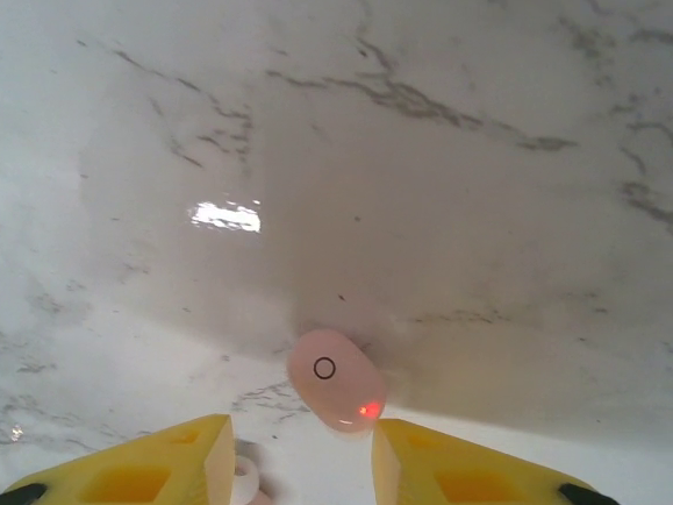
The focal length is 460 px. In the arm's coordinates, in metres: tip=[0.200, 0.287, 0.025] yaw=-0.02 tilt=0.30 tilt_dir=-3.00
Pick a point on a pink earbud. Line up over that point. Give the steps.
Pink earbud: at (336, 378)
Where the gripper would land: (312, 417)
Error right in the picture ≈ 0.005 m
Error up in the picture ≈ 0.011 m
Picture right, in the arm's axes = (cos(yaw), sin(yaw)) = (cos(-0.02), sin(-0.02)) = (1.000, -0.020)
Picture up, in the arm's axes = (-sin(yaw), cos(yaw)) = (0.020, 1.000)
Move = error right · picture right + error up · picture up = 0.005 · (1.000, -0.020) + 0.011 · (0.020, 1.000) = (0.005, 0.011) m
New position = tip + move = (0.200, 0.287) + (0.005, 0.011) = (0.205, 0.298) m
Length of the move = √(0.005² + 0.011²) = 0.012 m
Lined up before moving (within 0.02 m)? 0.012 < 0.02, so yes
